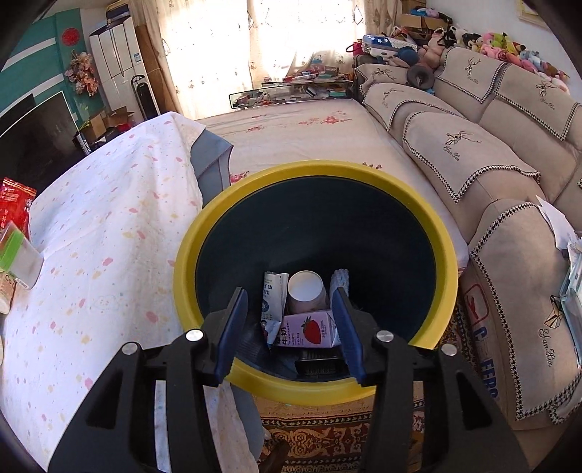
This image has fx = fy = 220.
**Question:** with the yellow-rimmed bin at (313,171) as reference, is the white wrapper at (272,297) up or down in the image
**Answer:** down

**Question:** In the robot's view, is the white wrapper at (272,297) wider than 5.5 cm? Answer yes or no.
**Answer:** No

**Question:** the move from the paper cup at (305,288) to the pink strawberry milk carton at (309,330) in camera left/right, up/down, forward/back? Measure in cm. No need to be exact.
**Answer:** 0 right, then 5 down, then 4 back

